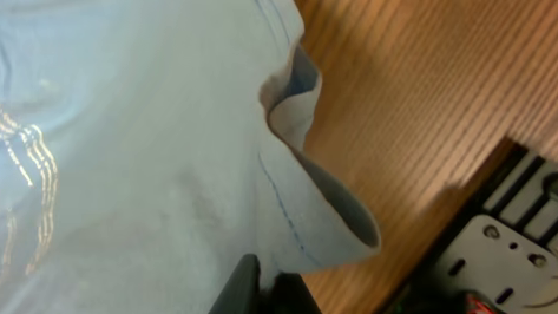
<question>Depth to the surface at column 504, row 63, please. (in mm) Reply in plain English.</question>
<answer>From the lens, the surface at column 504, row 63 is about 269 mm away.</answer>
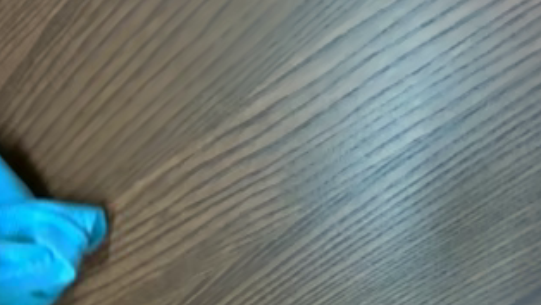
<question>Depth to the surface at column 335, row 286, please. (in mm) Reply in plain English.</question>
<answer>From the lens, the surface at column 335, row 286 is about 302 mm away.</answer>
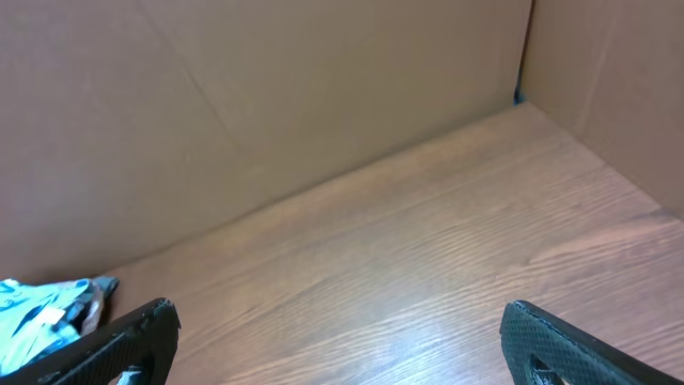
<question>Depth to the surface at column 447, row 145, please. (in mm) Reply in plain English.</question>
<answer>From the lens, the surface at column 447, row 145 is about 841 mm away.</answer>
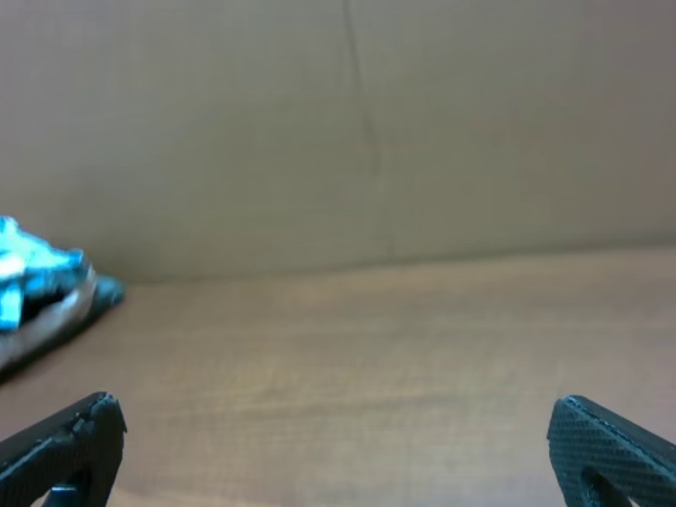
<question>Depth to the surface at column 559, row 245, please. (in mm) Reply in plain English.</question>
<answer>From the lens, the surface at column 559, row 245 is about 595 mm away.</answer>
